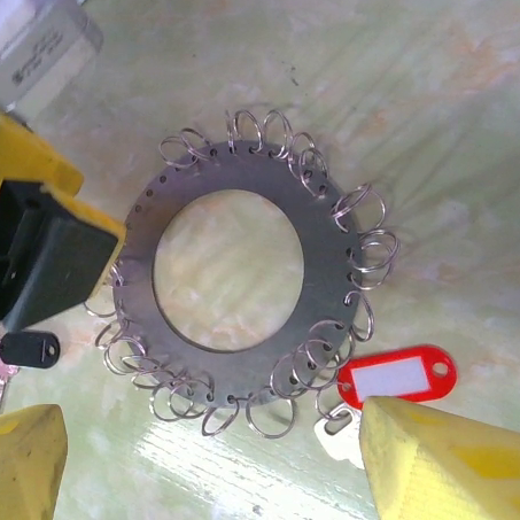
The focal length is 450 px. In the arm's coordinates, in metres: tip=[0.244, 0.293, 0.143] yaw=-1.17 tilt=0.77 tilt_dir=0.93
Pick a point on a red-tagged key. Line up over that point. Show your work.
Red-tagged key: at (396, 375)
Where the gripper would land: (333, 375)
Gap right in the image ≈ 0.027 m
Gap up in the image ≈ -0.001 m
Image right, in the arm's axes = (cos(yaw), sin(yaw)) = (cos(-1.17), sin(-1.17)) = (0.390, -0.921)
Image up, in the arm's axes = (-sin(yaw), cos(yaw)) = (0.921, 0.390)
Move = gap right × image right + gap up × image up = 0.027 × (0.390, -0.921) + (-0.001) × (0.921, 0.390) = (0.010, -0.025) m
Target = tip + move = (0.244, 0.293) + (0.010, -0.025) = (0.254, 0.268) m
Distance to move = √(0.010² + (-0.025)²) = 0.027 m
Already lined up (within 0.02 m)? 0.027 ≥ 0.02, so no
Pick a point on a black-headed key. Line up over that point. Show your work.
Black-headed key: at (29, 348)
Where the gripper would land: (333, 375)
Gap right in the image ≈ -0.189 m
Gap up in the image ≈ 0.014 m
Image right, in the arm's axes = (cos(yaw), sin(yaw)) = (cos(-1.17), sin(-1.17)) = (0.390, -0.921)
Image up, in the arm's axes = (-sin(yaw), cos(yaw)) = (0.921, 0.390)
Move = gap right × image right + gap up × image up = -0.189 × (0.390, -0.921) + 0.014 × (0.921, 0.390) = (-0.061, 0.180) m
Target = tip + move = (0.244, 0.293) + (-0.061, 0.180) = (0.183, 0.473) m
Distance to move = √((-0.061)² + 0.180²) = 0.190 m
Already lined up (within 0.02 m)? 0.190 ≥ 0.02, so no
